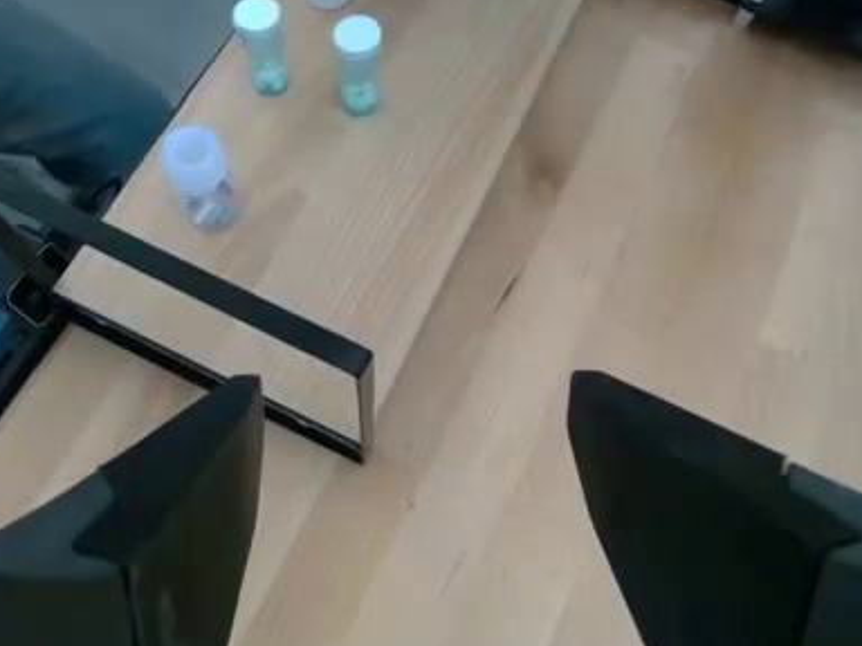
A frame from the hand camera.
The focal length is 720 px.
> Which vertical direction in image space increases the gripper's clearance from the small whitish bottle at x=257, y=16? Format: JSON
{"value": "down"}
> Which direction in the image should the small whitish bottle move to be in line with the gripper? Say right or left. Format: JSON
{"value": "right"}
